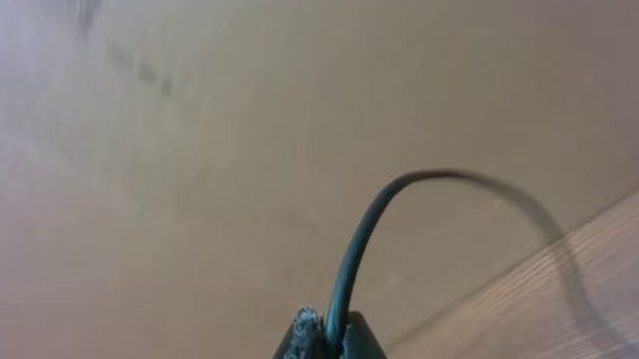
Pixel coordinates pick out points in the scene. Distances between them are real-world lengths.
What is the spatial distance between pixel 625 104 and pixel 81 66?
0.603 meters

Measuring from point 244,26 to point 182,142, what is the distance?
0.552ft

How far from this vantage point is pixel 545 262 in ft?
1.808

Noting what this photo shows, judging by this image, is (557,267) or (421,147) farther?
(557,267)

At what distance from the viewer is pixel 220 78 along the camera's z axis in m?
0.472

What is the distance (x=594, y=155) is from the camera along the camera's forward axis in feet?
1.573

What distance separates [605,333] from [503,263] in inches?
6.34

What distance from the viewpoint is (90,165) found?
56.1cm

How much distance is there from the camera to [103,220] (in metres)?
0.615

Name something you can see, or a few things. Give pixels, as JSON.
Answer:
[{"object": "raised cable", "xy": [357, 243]}]

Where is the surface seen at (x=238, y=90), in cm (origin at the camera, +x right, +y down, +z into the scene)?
(-9.0, -10.0, 47.8)

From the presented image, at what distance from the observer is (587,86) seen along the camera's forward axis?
1.429ft

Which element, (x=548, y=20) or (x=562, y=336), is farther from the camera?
(x=562, y=336)

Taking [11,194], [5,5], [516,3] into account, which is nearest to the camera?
[516,3]

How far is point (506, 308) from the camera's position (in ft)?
1.840

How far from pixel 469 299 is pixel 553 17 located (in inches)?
16.09

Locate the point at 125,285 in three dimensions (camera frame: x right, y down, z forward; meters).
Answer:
(-0.310, 0.170, 0.691)

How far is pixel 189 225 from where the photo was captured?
1.977 ft
